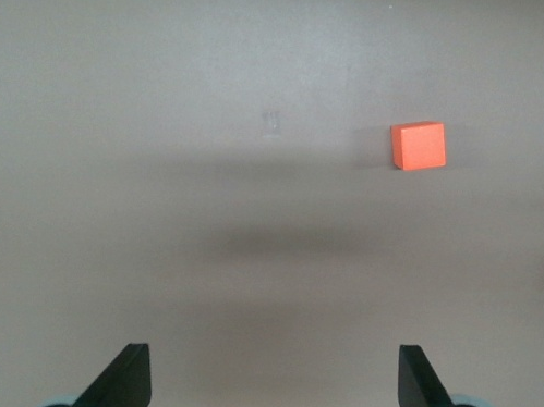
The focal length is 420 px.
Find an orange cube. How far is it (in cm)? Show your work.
Position in the image: (419, 142)
Endpoints: (416, 122), (421, 167)
Apparent size = sqrt((421 - 416)^2 + (167 - 122)^2) = 45 px
Real size ≈ 5.3 cm
Depth = focal length * real size / apparent size = 420 * 5.3 / 45 = 49.5 cm
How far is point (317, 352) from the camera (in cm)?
59.1
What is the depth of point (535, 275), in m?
0.577
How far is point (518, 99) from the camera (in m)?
0.527
